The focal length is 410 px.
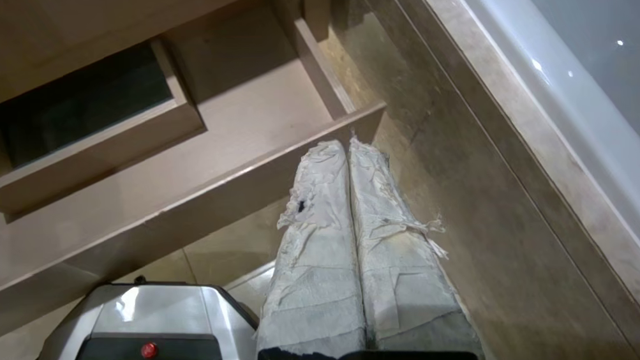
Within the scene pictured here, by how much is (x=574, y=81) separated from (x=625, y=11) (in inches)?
24.93

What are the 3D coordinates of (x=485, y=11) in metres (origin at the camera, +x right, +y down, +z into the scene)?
(0.215, -0.220, 0.535)

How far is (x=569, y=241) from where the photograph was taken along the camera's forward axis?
1.695ft

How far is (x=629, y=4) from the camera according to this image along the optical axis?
93.2 centimetres

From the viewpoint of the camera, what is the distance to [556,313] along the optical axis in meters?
0.623

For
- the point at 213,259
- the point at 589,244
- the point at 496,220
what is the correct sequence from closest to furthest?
1. the point at 589,244
2. the point at 496,220
3. the point at 213,259

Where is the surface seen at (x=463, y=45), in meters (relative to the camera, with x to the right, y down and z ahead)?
(0.189, -0.178, 0.543)

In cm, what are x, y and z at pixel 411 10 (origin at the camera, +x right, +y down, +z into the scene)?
(13.5, -25.3, 61.0)

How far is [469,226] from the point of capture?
2.492ft

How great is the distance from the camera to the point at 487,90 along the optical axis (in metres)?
0.529

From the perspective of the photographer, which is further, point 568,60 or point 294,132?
point 294,132

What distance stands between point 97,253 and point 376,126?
1.691 ft

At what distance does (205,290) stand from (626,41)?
1.057 m

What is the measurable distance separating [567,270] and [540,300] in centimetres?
12.4

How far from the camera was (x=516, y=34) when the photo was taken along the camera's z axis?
1.701 ft

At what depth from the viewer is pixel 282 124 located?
860 mm

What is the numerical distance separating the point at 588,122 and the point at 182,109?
24.98 inches

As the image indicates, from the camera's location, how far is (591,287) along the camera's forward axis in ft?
1.719

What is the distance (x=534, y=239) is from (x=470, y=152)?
155mm

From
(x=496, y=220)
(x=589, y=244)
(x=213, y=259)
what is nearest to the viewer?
(x=589, y=244)

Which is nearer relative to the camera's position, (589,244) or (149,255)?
(589,244)

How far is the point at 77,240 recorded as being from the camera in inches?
30.86

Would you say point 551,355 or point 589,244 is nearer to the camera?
point 589,244
